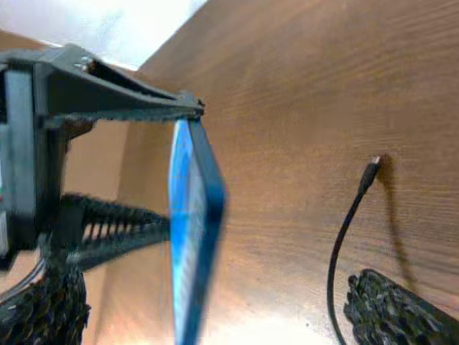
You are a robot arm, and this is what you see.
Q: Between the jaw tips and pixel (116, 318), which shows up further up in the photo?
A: the jaw tips
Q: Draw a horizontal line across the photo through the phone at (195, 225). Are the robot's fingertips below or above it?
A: below
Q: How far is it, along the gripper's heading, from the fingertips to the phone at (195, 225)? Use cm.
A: 2.0 centimetres
